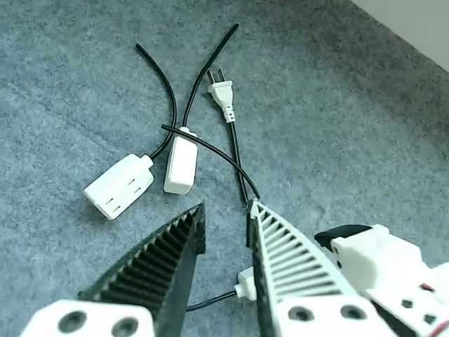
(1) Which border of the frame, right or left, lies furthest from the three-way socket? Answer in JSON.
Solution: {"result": "right"}
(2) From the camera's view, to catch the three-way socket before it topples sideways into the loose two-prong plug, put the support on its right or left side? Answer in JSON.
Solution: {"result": "right"}
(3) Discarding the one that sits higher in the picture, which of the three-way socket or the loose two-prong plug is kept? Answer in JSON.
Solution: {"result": "the three-way socket"}
